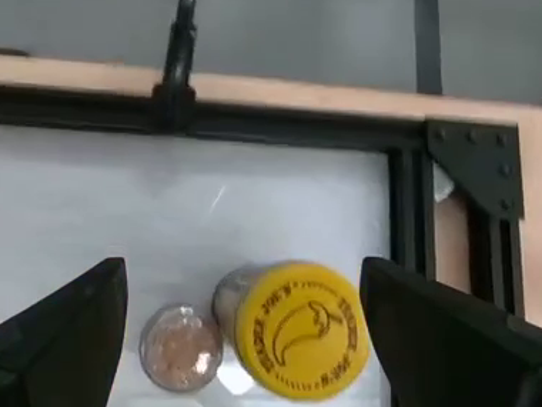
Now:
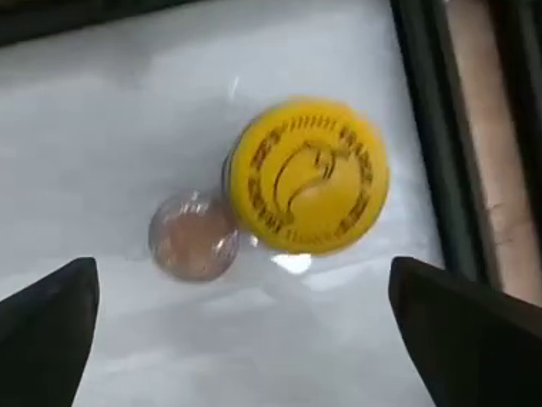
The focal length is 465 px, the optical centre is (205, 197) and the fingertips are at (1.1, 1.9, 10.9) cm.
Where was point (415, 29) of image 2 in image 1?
[406, 216]
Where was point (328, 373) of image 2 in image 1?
out of view
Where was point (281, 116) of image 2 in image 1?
[294, 275]
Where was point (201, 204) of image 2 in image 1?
[196, 322]
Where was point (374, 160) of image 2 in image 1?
[360, 333]
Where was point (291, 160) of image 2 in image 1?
[295, 314]
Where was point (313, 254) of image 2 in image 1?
[290, 399]
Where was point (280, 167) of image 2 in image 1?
[284, 317]
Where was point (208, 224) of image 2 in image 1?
[199, 342]
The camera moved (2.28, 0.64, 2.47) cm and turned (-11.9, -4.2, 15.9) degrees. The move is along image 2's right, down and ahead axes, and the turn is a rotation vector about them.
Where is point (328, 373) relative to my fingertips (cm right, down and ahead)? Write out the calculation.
In image 1: out of view, so can't triangulate
Depth by eye ≈ 25.4 cm
Right of the camera = (x - centre x) × depth / focal length = (328 - 205) × 25.4 / 465 = 6.7 cm
Down from the camera = (y - centre y) × depth / focal length = (373 - 197) × 25.4 / 465 = 9.6 cm
Offset = (right, down, depth) - fingertips = (6.7, 9.6, 25.4) - (1.1, 1.9, 10.9) = (5.6, 7.7, 14.5) cm
Is that point where the fingertips would close? no
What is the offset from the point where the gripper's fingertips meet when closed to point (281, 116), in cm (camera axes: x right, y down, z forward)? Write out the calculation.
In image 1: (294, 275)
Lens distortion: small
Without the rotation = (294, 275) rotated by (11.9, 4.2, -15.9) degrees = (334, 147)
Parallax in x = 334 - 281 = 53 px
Pixels from centre = 334 - 205 = 129 px
Depth = (focal length × move right - pixels from centre × move ahead) / parallax = (465 × 2.28 - 129 × 2.47) / 53 = (1060.2 - 318.63) / 53 = 741.57 / 53 = 14.0 cm
Right of the camera = (x - centre x) × depth / focal length = (281 - 205) × 14.0 / 465 = 2.3 cm
Down from the camera = (y - centre y) × depth / focal length = (116 - 197) × 14.0 / 465 = -2.4 cm
Offset = (right, down, depth) - fingertips = (2.3, -2.4, 14.0) - (1.1, 1.9, 10.9) = (1.2, -4.3, 3.1) cm
Is that point where the fingertips would close? no
